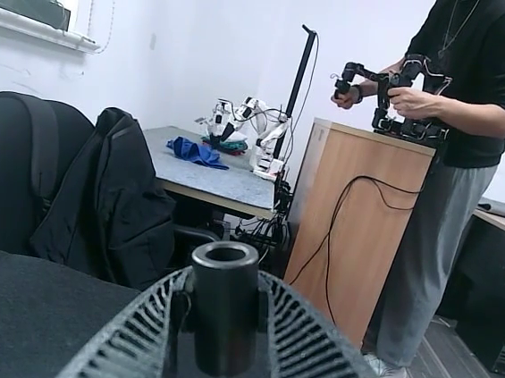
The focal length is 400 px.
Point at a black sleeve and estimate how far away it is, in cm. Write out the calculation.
Position in the image: (224, 304)
Edges: (190, 308), (258, 308)
Span in pixels = 258 − 190 = 68 px
True span ≈ 2.0 cm
Distance from the camera = focal length × true span ÷ span in pixels = 400 × 2.0 ÷ 68 = 11.8 cm
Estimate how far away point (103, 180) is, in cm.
72.4
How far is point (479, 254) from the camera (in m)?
1.843
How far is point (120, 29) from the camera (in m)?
1.267
